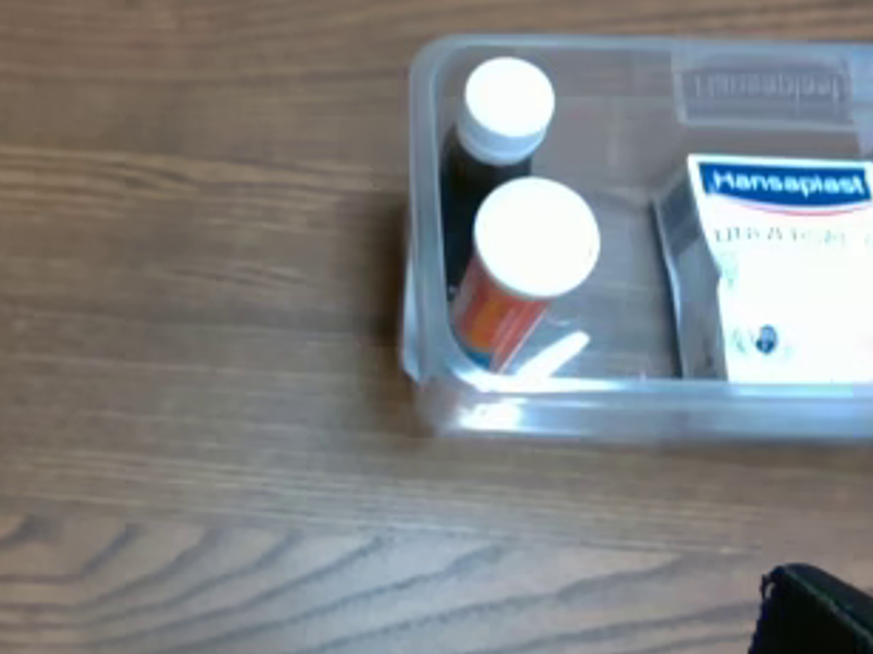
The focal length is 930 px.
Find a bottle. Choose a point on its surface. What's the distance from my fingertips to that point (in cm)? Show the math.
Where the fingertips would meet: pixel (302, 598), depth ≈ 9.5 cm
Bottle: pixel (538, 223), depth ≈ 25.4 cm
Ahead = object depth − fingertip depth = 25.4 − 9.5 = 15.9 cm
Right of the fingertips ≈ 6.3 cm
Down from the fingertips ≈ -4.7 cm
Distance = √(ahead² + right² + down²) = √(15.9² + 6.3² + (-4.7)²) = 17.7 cm
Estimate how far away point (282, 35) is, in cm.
44.5
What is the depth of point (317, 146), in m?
0.421
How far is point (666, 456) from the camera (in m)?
0.372
